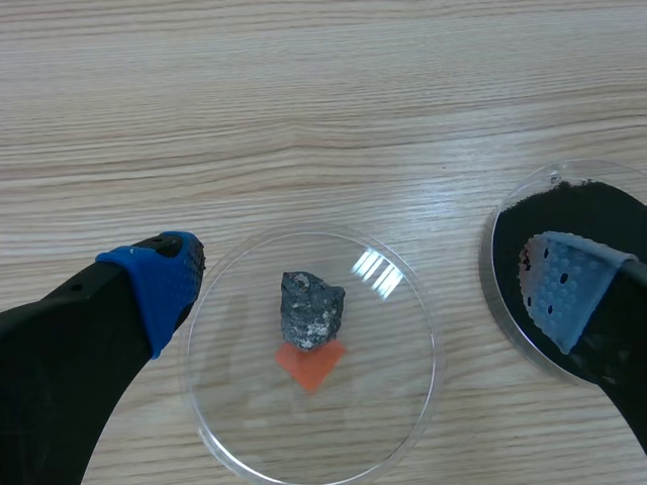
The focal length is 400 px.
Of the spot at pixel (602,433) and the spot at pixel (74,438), the spot at pixel (602,433) is lower.
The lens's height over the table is 15.3 cm.
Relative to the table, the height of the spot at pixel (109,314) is 7.5 cm.
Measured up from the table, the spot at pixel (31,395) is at 8.8 cm.
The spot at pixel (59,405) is 8.2 cm above the table.
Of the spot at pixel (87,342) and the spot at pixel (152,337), the spot at pixel (87,342) is higher.
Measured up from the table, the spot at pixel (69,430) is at 7.8 cm.
